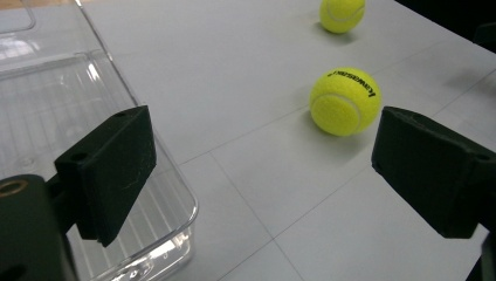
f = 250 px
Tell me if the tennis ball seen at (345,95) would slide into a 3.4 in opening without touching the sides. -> Yes.
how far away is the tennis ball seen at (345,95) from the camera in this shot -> 22.1 cm.
